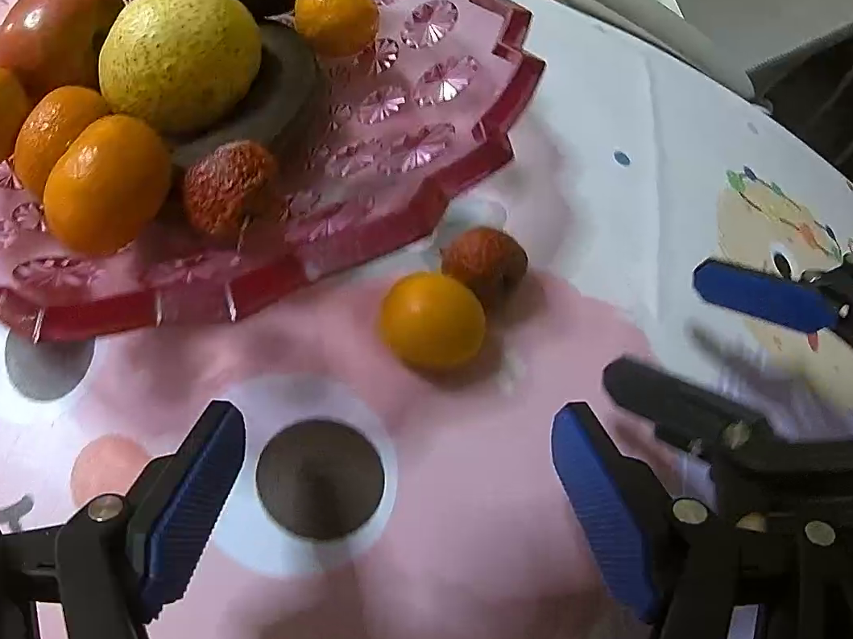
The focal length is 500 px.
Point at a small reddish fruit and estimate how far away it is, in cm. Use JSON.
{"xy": [482, 256], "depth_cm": 17.2}
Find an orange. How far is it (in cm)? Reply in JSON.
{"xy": [335, 13], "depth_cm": 19.2}
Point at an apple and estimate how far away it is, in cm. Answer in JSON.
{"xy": [53, 30], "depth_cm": 14.4}
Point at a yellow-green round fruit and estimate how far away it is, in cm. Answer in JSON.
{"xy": [183, 49], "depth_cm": 14.7}
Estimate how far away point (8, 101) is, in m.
0.136
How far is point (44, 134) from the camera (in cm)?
13.7
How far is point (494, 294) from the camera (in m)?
0.178
